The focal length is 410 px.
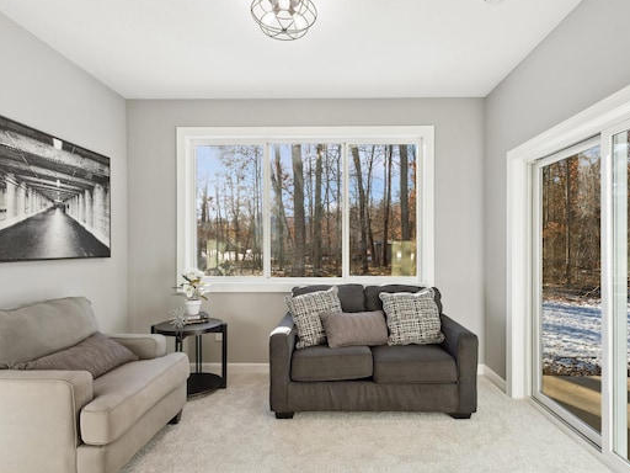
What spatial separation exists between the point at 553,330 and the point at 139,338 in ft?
10.1

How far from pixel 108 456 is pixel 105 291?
1994 mm

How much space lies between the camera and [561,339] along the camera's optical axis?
2936 millimetres

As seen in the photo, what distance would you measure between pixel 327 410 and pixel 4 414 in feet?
6.44

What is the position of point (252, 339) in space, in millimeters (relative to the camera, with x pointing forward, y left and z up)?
(4133, 617, -1027)

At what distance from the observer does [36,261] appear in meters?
2.95

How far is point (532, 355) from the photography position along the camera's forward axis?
333cm

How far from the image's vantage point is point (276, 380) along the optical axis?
304 cm

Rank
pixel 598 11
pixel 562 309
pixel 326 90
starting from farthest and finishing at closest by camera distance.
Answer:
pixel 326 90
pixel 562 309
pixel 598 11

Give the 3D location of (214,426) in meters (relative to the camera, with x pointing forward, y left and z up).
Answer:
(2.94, 0.71, -1.35)

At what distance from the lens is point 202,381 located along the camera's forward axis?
12.2 ft

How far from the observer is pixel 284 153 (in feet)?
14.1

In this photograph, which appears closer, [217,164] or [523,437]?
[523,437]

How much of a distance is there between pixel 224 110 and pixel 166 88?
0.56 metres

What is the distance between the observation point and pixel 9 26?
2.77m

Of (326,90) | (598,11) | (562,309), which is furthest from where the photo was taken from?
(326,90)

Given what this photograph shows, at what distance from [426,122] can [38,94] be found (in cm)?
322

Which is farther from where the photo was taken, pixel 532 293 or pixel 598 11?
pixel 532 293

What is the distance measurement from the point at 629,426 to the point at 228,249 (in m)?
3.51

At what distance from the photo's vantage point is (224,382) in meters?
3.69

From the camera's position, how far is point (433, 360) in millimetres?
2981

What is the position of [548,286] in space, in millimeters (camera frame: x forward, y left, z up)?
(3111, -1805, -385)
